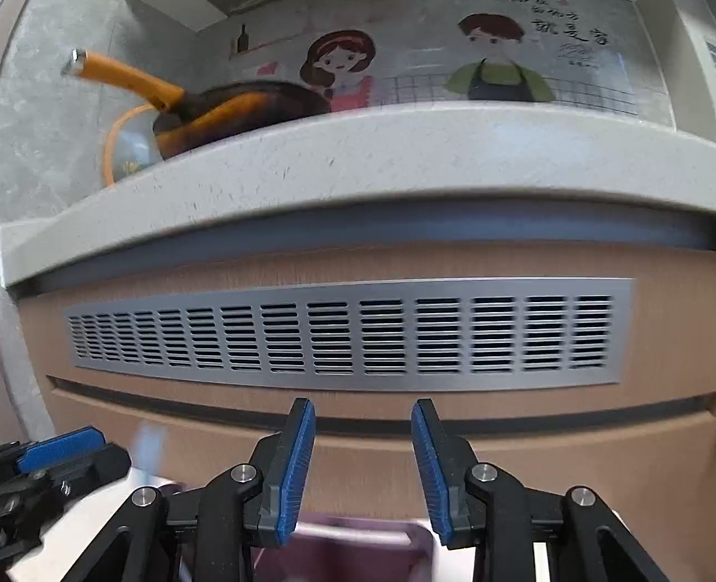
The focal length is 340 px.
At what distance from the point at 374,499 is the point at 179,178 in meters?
0.307

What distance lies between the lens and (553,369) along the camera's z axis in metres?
0.206

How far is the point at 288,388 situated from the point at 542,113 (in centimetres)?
26.1

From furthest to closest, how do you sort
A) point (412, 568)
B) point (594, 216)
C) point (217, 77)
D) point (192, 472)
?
point (217, 77)
point (192, 472)
point (594, 216)
point (412, 568)

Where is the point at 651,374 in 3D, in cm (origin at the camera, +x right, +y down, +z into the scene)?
(22.9, 5.9, 18.6)

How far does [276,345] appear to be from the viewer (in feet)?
0.813

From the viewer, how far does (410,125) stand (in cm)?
17.8

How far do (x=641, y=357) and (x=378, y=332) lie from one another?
205mm

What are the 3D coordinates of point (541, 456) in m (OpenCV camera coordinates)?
(0.146, 0.128, 0.218)

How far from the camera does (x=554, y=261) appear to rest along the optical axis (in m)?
0.195

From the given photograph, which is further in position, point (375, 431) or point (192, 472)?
point (192, 472)

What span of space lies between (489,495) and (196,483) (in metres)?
0.368

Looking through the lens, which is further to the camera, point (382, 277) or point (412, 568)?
point (382, 277)

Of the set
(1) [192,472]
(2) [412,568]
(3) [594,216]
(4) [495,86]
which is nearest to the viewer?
(2) [412,568]

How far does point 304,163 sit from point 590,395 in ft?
0.837

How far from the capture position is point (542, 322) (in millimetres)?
203

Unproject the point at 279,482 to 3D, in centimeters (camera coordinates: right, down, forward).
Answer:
(-1.9, 4.5, 7.0)

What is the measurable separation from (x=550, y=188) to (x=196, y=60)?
1092 mm

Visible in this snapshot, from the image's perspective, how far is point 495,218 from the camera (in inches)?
7.90

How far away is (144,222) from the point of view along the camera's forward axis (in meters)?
0.229

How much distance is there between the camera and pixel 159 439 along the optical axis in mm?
310

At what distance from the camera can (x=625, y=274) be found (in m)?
0.183

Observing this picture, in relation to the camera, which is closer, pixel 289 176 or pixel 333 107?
pixel 289 176
